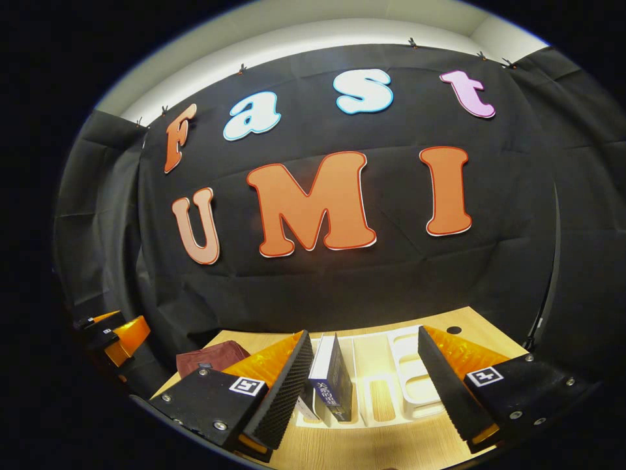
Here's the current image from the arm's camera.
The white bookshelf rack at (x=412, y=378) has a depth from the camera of 0.268 m.
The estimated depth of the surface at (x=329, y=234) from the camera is 0.608 m.
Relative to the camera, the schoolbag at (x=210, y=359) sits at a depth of 0.459 m.
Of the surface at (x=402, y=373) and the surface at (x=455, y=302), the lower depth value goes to the surface at (x=402, y=373).
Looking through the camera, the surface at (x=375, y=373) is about 0.418 m away.
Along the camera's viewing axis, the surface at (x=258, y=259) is 0.674 m out.
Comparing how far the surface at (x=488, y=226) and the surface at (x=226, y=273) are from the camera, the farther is the surface at (x=226, y=273).
